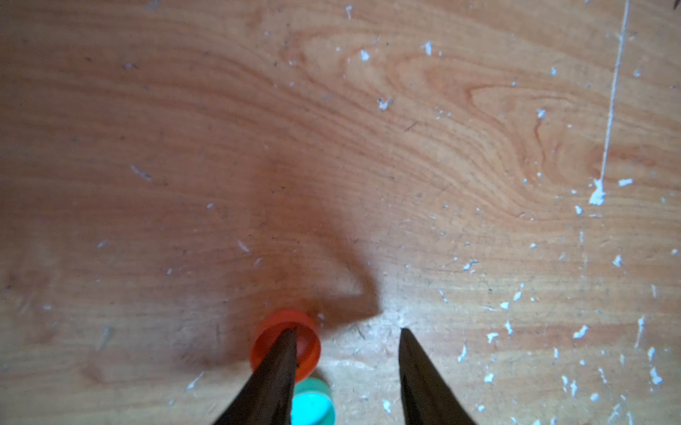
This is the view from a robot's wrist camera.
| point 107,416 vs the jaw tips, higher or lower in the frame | Lower. |
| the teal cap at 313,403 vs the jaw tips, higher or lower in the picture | Lower. |
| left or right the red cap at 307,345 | Left. |
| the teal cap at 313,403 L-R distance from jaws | 1.3 centimetres left. |
